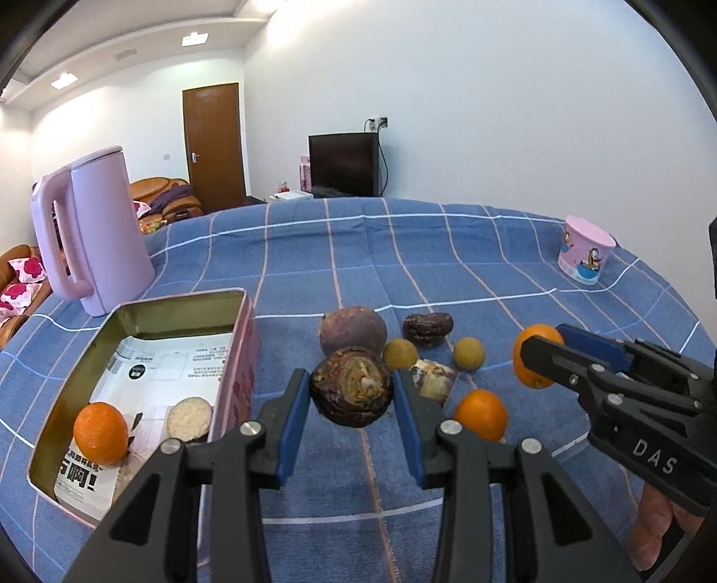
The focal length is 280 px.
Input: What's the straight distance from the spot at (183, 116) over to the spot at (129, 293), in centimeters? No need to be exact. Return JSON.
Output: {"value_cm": 411}
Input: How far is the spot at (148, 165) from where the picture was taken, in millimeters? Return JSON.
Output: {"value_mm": 2649}
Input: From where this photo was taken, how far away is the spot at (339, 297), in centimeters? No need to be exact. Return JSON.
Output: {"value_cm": 28}
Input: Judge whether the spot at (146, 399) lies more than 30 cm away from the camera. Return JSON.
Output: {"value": false}
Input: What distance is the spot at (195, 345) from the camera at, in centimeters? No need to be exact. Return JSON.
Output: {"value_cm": 22}
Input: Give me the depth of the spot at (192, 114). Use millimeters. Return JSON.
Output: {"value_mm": 2711}
